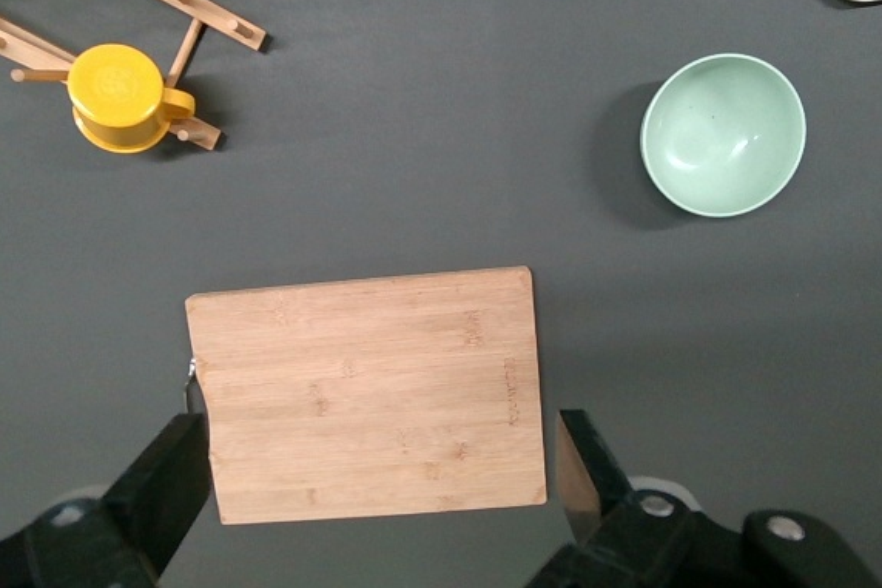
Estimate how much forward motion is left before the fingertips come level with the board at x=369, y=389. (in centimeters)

around 40.0 cm

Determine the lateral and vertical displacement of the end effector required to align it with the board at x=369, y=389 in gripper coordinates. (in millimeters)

42 mm to the left; 132 mm down

